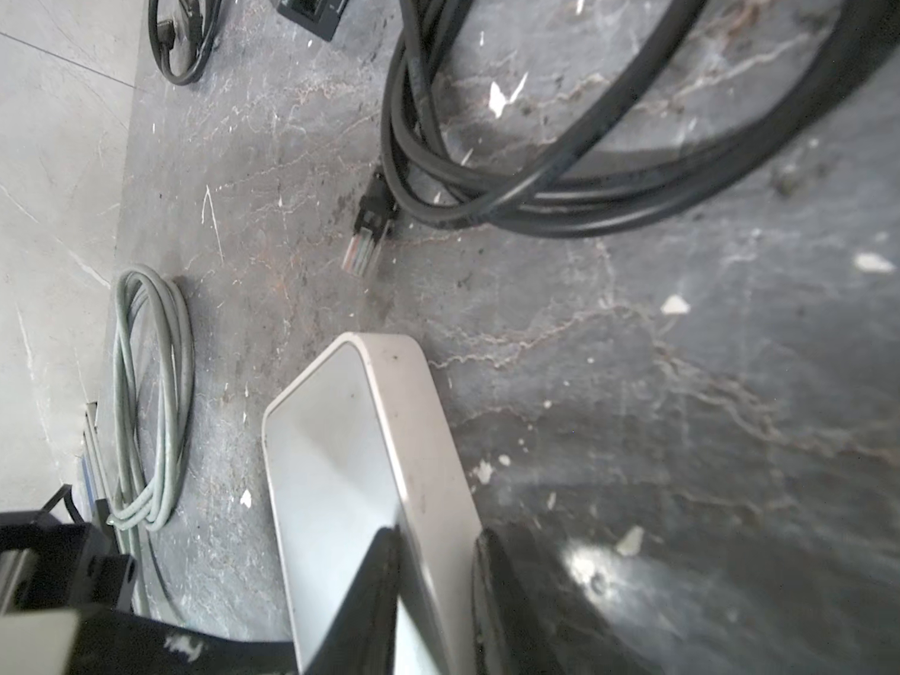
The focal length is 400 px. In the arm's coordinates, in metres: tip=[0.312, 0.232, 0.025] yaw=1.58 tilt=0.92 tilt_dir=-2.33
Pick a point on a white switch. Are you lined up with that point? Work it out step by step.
White switch: pixel (348, 456)
Where the gripper would land, going straight down: (433, 547)
Offset right in the picture ≈ -0.022 m
Offset up in the picture ≈ 0.018 m
Picture right, in the arm's axes = (cos(yaw), sin(yaw)) = (cos(1.58), sin(1.58)) = (-0.009, 1.000)
Picture up, in the arm's axes = (-sin(yaw), cos(yaw)) = (-1.000, -0.009)
Move = offset right · picture right + offset up · picture up = -0.022 · (-0.009, 1.000) + 0.018 · (-1.000, -0.009) = (-0.018, -0.022) m
Goal = tip + move = (0.312, 0.232) + (-0.018, -0.022) = (0.294, 0.210) m
Distance to move = √((-0.018)² + (-0.022)²) = 0.028 m
Lined up (within 0.02 m)? 0.028 ≥ 0.02, so no
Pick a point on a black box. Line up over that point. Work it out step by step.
Black box: pixel (327, 16)
Where the gripper would land, going straight down: (433, 547)
Offset right in the picture ≈ -0.064 m
Offset up in the picture ≈ 0.175 m
Picture right, in the arm's axes = (cos(yaw), sin(yaw)) = (cos(1.58), sin(1.58)) = (-0.009, 1.000)
Picture up, in the arm's axes = (-sin(yaw), cos(yaw)) = (-1.000, -0.009)
Move = offset right · picture right + offset up · picture up = -0.064 · (-0.009, 1.000) + 0.175 · (-1.000, -0.009) = (-0.174, -0.066) m
Goal = tip + move = (0.312, 0.232) + (-0.174, -0.066) = (0.138, 0.166) m
Distance to move = √((-0.174)² + (-0.066)²) = 0.186 m
Lined up already (within 0.02 m)? 0.186 ≥ 0.02, so no
